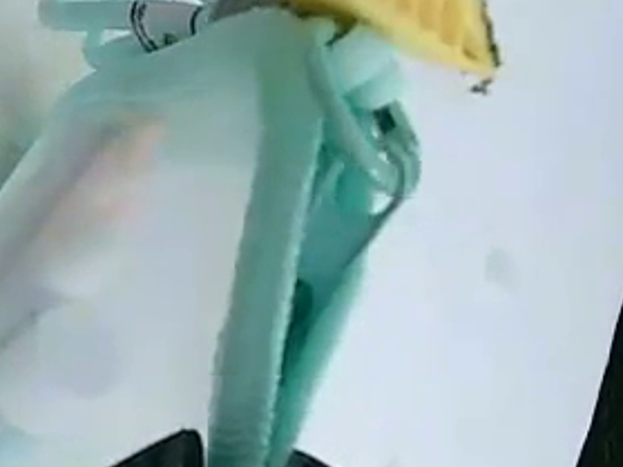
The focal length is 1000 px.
- Compare the depth of the spot at 52,34 and the spot at 597,175; which is closer to the camera? Answer in a sentence.
- Of the spot at 52,34 and the spot at 597,175, nearest the camera position is the spot at 52,34.
- Using depth, how far is the spot at 476,322 from the spot at 257,322? Answer in a sentence.
- Between the spot at 476,322 and the spot at 257,322, the distance is 29.7 cm.
- So how far away from us is the spot at 510,215 in this picture? Answer in a sentence.
- The distance from the camera to the spot at 510,215 is 40.6 cm.
- Find the real distance, not the image one, between the spot at 597,175 and the spot at 570,302. Answer in a sentence.
- From the spot at 597,175 to the spot at 570,302 it is 5.7 cm.
